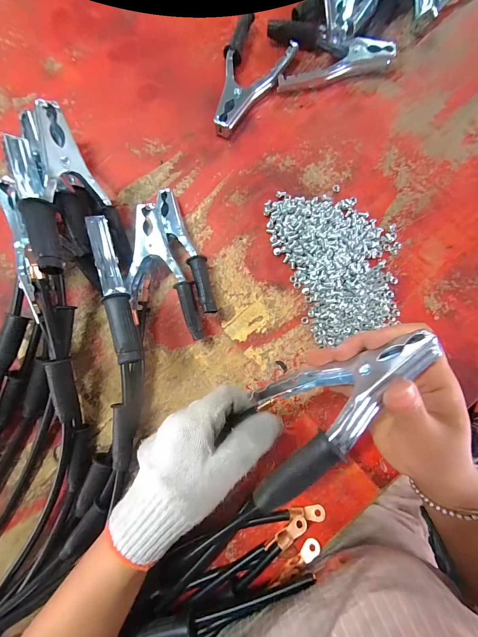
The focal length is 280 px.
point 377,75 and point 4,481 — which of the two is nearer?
point 4,481

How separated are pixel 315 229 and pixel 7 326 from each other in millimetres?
336

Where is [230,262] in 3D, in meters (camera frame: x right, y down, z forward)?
(-0.009, -0.064, 0.321)

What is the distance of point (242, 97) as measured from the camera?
322mm

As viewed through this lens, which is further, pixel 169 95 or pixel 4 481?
pixel 169 95

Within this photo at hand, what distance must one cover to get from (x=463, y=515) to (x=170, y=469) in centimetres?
21.4

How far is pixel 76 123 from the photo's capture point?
1.117ft

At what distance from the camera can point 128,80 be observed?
13.80 inches

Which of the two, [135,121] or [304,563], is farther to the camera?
[135,121]

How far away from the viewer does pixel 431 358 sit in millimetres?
170

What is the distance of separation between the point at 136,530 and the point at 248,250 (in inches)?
10.64

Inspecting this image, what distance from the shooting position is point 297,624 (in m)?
0.184

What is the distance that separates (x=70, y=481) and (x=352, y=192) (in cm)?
43.7

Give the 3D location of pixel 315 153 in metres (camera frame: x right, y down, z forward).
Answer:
(0.091, -0.196, 0.334)

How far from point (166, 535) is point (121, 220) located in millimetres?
312

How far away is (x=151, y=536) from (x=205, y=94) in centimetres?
44.5

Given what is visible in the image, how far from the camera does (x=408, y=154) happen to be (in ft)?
1.100

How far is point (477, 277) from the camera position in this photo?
0.319 meters

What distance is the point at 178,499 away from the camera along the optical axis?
19.3 centimetres

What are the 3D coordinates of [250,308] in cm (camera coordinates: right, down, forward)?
(1.3, -1.1, 31.6)

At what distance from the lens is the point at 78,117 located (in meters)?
0.343
